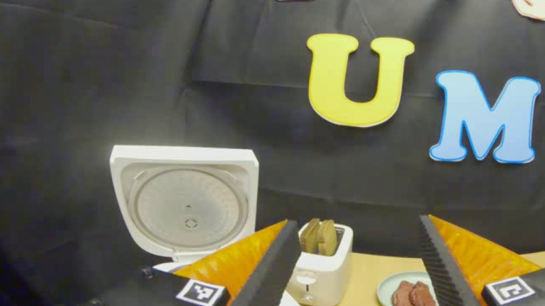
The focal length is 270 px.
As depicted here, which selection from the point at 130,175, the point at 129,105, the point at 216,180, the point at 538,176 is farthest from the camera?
the point at 129,105

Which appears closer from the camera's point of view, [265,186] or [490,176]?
[490,176]

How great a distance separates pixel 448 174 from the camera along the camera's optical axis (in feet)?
2.341

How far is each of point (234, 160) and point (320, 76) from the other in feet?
1.815

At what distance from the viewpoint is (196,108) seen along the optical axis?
42.40 inches

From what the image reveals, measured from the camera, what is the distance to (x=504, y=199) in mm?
622

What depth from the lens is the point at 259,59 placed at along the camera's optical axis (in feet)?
3.120

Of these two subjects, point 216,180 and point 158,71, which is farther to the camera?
point 158,71

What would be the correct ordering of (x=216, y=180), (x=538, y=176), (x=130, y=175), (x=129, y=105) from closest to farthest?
1. (x=130, y=175)
2. (x=216, y=180)
3. (x=538, y=176)
4. (x=129, y=105)

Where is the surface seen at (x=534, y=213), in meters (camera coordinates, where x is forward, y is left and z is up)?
(0.556, -0.816, -0.293)

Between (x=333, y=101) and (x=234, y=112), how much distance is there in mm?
383

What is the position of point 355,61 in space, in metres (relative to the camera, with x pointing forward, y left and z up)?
(0.810, -0.269, 0.344)

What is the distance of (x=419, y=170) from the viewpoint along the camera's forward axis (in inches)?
29.80

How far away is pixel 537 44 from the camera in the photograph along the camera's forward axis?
0.483m

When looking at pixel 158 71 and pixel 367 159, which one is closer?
pixel 367 159

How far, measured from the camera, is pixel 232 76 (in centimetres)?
100.1

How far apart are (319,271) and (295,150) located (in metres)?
0.503

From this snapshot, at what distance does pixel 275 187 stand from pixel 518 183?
2.781 ft

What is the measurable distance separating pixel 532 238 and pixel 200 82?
144.2cm

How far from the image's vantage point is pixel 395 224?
0.821m

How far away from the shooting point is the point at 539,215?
0.544m

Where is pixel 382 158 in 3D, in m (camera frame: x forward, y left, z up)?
(0.806, -0.345, -0.026)

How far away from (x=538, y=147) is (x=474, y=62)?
1.306ft
